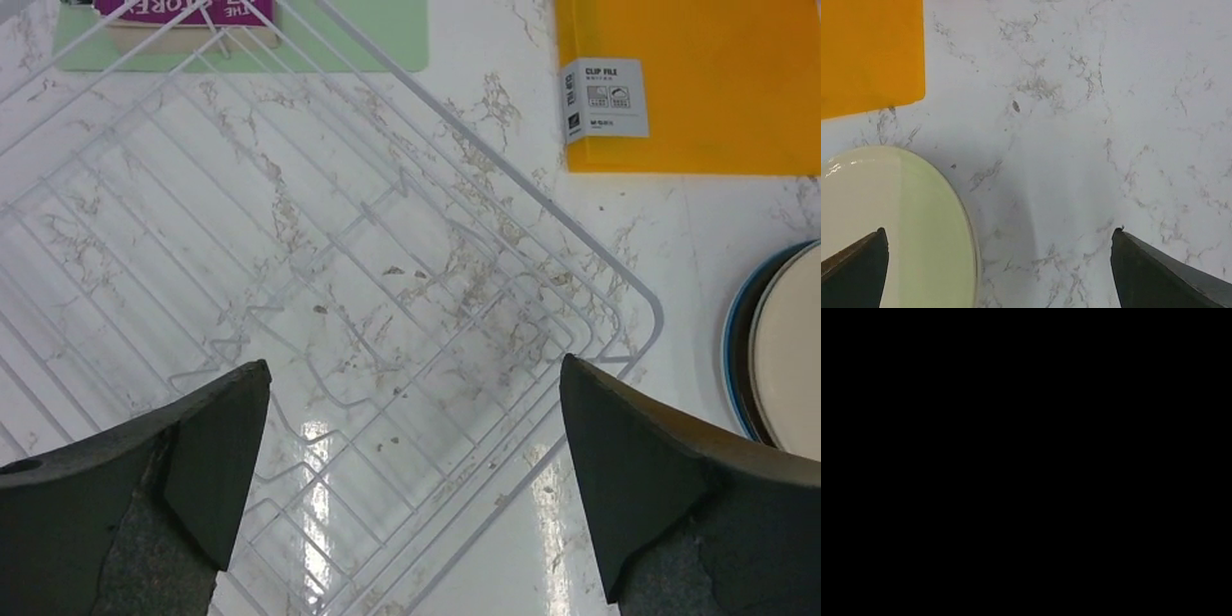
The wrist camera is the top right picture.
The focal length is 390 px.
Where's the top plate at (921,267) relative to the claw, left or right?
Hmm, left.
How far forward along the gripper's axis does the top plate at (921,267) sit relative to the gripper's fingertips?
Still 6.3cm.
